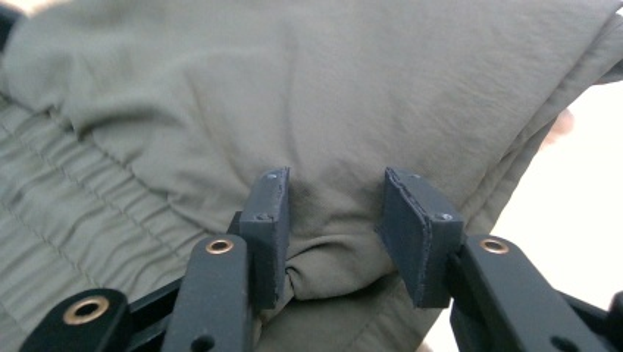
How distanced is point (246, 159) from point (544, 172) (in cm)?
10.7

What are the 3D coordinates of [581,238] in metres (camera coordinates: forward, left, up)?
(0.109, -0.093, -0.022)

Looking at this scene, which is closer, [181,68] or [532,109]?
[532,109]

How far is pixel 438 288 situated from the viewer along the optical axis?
7.1 cm

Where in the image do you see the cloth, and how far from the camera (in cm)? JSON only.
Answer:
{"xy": [331, 147], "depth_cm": 11.0}

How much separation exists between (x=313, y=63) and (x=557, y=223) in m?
0.112

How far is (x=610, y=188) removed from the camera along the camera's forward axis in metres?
0.118

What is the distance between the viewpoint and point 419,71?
12.4 centimetres

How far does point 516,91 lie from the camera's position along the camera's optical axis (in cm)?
11.3

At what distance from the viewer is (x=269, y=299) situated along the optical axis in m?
0.071

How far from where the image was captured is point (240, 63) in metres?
0.149

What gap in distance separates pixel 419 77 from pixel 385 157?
1.53 inches

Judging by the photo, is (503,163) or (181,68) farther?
(181,68)

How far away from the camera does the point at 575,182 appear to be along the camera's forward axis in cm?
12.1

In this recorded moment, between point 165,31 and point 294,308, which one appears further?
point 165,31

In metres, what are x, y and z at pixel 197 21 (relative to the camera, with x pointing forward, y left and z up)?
(0.172, 0.061, 0.084)

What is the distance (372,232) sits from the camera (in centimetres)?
9.9

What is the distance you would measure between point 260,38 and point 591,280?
16.4 centimetres
